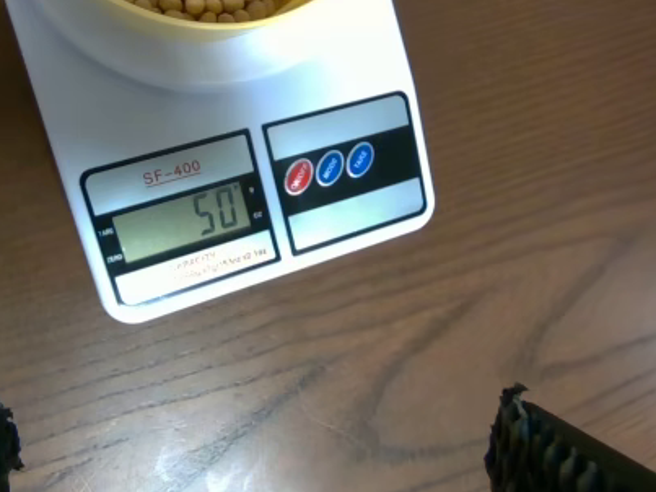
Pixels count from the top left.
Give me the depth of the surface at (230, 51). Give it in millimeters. 185
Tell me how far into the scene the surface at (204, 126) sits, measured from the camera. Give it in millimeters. 200
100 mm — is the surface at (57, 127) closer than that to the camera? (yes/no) No
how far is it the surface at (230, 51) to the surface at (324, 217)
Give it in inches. 3.1
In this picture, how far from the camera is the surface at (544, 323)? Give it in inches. 11.6
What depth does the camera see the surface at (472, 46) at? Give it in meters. 0.275
